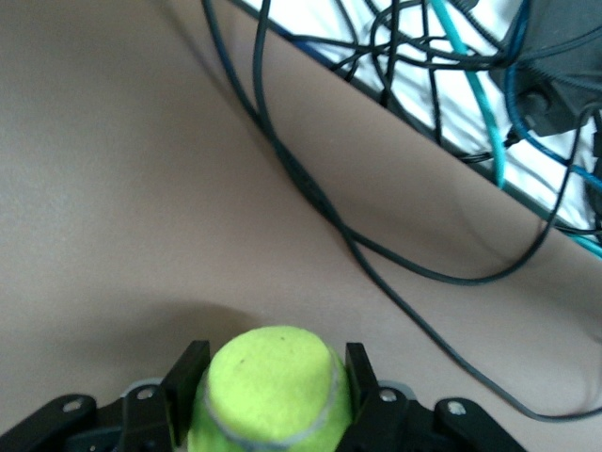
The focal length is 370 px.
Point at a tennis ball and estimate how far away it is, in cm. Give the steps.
Pixel: (274, 389)
Edge pixels: (198, 388), (348, 388)
Size in the image = 348 - 198 = 150 px
Actual size: about 5.2 cm
Depth = focal length * actual size / size in the image = 370 * 5.2 / 150 = 12.8 cm
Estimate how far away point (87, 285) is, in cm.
14.8
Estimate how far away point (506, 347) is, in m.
0.261
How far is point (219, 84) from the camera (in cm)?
18.2
